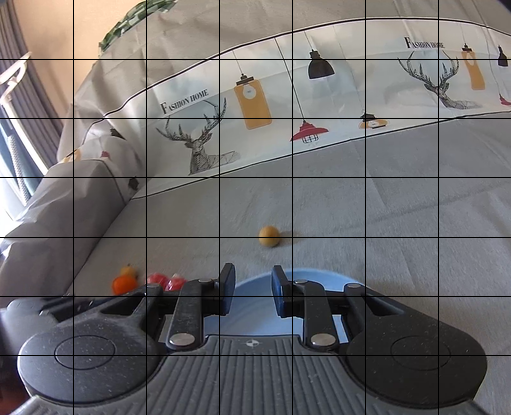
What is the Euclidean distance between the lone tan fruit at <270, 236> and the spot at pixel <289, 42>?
The 3D distance between the lone tan fruit at <270, 236> and the spot at pixel <289, 42> comes to 42.0 cm.
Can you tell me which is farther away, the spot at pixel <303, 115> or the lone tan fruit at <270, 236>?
Depth comparison of the spot at pixel <303, 115> and the lone tan fruit at <270, 236>: the farther is the spot at pixel <303, 115>.
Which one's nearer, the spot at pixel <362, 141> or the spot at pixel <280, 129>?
Between the spot at pixel <362, 141> and the spot at pixel <280, 129>, the one that comes first in depth is the spot at pixel <362, 141>.
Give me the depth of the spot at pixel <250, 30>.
In this image, the depth of the spot at pixel <250, 30> is roughly 40.9 cm.
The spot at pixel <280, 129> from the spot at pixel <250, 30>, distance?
A string stretched from the spot at pixel <280, 129> to the spot at pixel <250, 30> would measure 24.3 cm.
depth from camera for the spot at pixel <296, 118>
The distance between the lens and the spot at pixel <296, 118> is 48.4 cm.
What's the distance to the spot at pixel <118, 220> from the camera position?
The range from the camera to the spot at pixel <118, 220> is 46.1 cm.
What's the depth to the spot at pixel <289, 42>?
The spot at pixel <289, 42> is at a depth of 41.3 cm.
